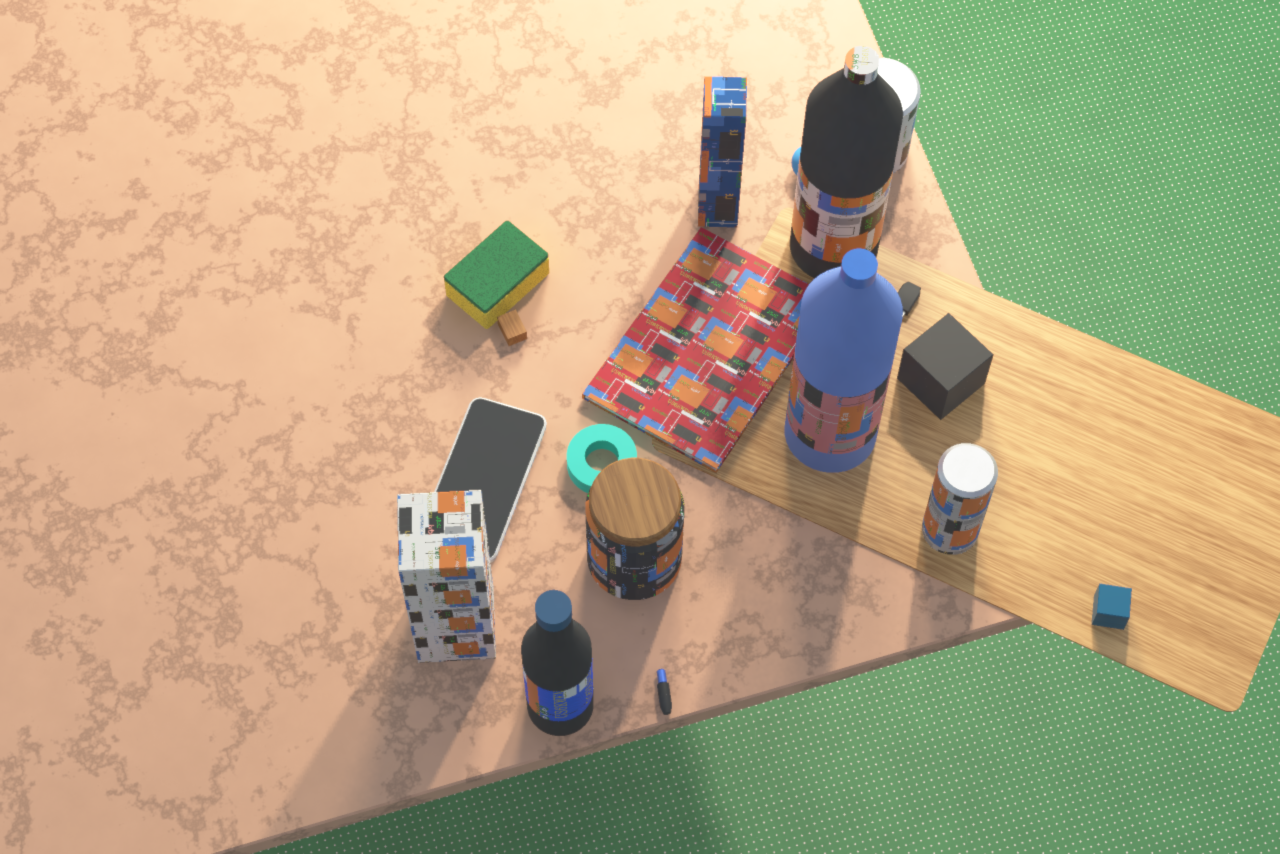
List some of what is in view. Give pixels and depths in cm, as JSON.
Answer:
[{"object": "box", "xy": [446, 575], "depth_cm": 195.7}, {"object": "book", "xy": [703, 350], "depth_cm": 226.2}]

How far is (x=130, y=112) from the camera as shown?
2397mm

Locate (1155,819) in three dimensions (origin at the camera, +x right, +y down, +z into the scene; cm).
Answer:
(65.7, 50.0, 300.2)

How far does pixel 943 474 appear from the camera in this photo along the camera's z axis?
2.069 metres

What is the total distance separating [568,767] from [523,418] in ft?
2.987

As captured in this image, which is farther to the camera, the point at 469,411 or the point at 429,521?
the point at 469,411

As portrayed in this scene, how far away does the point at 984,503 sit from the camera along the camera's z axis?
2.088m

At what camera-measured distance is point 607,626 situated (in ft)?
7.051

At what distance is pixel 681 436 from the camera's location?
2.221 m

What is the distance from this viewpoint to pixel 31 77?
7.925 feet

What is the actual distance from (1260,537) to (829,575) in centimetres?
40.4

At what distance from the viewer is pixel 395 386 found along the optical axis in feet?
7.409

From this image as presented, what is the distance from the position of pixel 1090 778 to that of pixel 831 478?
0.990 m

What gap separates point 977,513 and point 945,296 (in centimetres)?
28.8

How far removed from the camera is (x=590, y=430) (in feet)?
7.274

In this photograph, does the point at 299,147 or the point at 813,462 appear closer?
the point at 813,462

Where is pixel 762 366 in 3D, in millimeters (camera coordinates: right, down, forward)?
(117, -58, 2255)

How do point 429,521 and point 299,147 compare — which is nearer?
point 429,521
